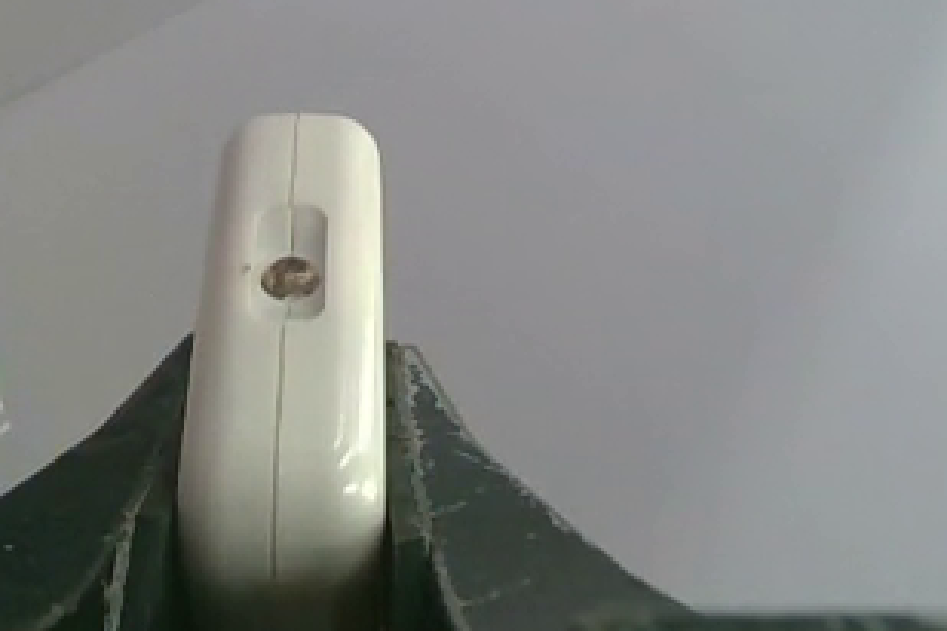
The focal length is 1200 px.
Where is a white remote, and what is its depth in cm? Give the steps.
Pixel: (283, 396)
Edge pixels: (179, 508), (384, 508)
Size in pixels = 384 - 179 = 205 px
True size ≈ 1.7 cm
Distance from the camera = focal length × true size / size in pixels = 1200 × 1.7 / 205 = 10.0 cm
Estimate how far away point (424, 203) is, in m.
0.874
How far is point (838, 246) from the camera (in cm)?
80.4
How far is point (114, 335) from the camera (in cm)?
88.4
